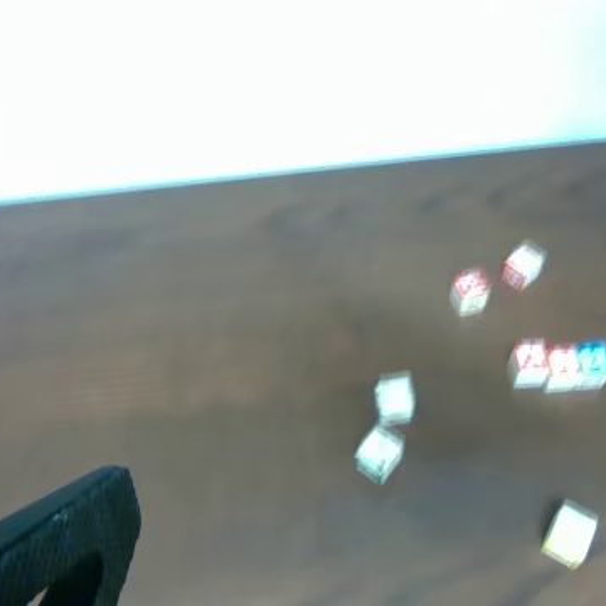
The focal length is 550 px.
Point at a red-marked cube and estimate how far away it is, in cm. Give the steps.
Location: (531, 371)
Edge pixels: (528, 340), (528, 388)
Size in pixels = 388 - 340 = 48 px
Physical size ≈ 4.7 cm
Distance from the camera = focal length × physical size / size in pixels = 550 × 4.7 / 48 = 53.9 cm
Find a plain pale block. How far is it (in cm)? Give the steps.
Location: (396, 396)
Edge pixels: (394, 374), (394, 423)
Size in pixels = 423 - 374 = 49 px
Physical size ≈ 4.6 cm
Distance from the camera = focal length × physical size / size in pixels = 550 × 4.6 / 49 = 51.6 cm
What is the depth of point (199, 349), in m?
0.582
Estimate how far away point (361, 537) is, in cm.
46.5
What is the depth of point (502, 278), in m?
0.638
